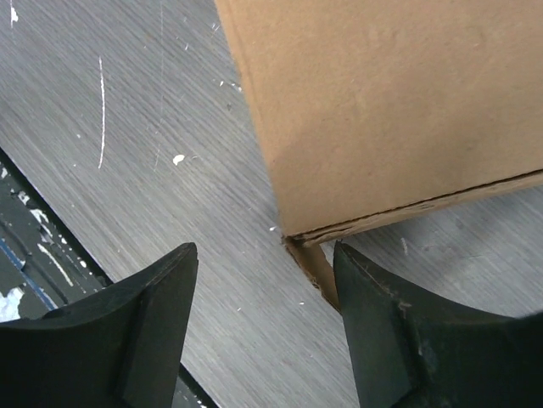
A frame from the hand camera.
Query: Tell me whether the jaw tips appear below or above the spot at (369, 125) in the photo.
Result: below
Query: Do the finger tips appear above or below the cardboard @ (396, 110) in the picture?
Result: below
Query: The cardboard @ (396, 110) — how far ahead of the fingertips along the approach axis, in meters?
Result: 0.022
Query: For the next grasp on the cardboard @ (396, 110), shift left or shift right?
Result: right
